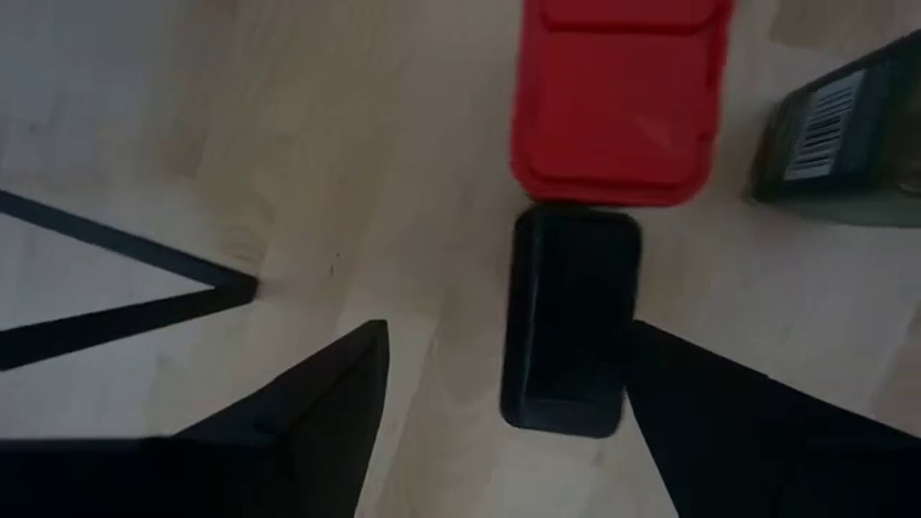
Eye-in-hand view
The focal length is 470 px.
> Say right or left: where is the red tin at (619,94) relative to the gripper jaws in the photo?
right
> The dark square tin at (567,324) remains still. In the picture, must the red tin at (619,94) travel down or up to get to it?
down
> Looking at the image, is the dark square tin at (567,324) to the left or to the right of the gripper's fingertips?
right
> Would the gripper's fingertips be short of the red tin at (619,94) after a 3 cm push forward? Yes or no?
No.
